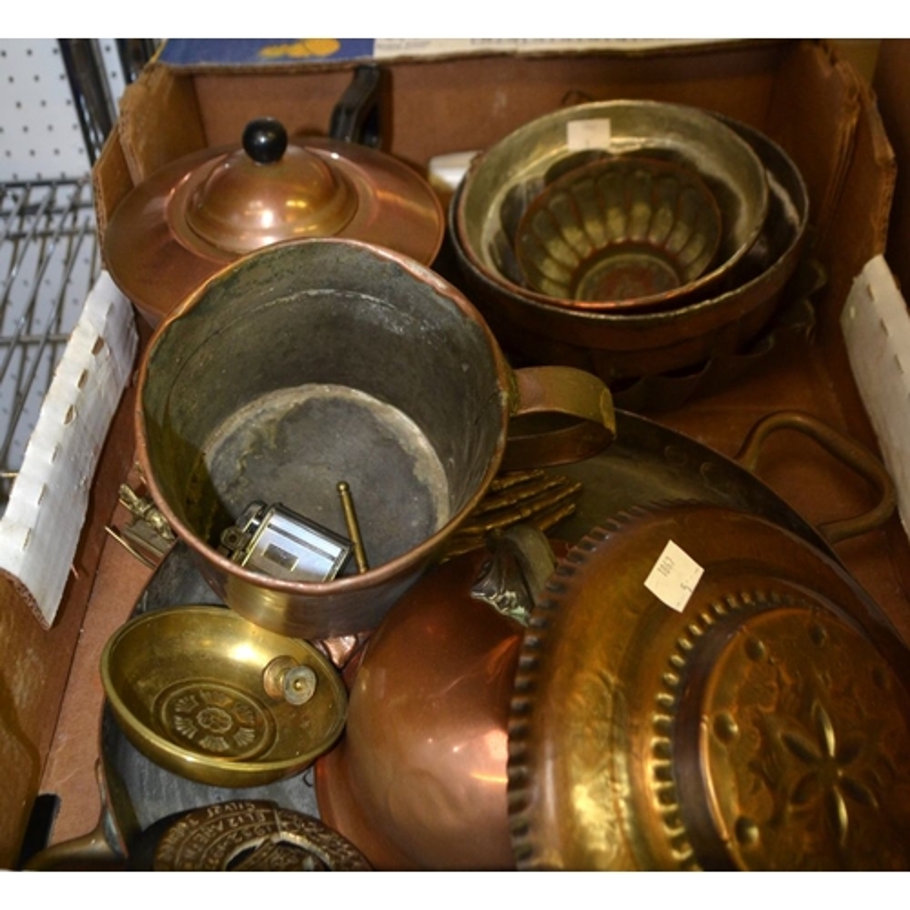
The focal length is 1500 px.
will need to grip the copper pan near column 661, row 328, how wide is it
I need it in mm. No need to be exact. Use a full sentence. To fit around the copper pan near column 661, row 328, the fingers should spread 158 mm.
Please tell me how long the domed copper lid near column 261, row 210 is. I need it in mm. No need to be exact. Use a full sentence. End to end, the domed copper lid near column 261, row 210 spans about 160 mm.
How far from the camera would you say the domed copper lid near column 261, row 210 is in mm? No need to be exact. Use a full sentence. The z-distance from the camera to the domed copper lid near column 261, row 210 is 724 mm.
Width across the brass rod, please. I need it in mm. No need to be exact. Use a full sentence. The breadth of the brass rod is about 5 mm.
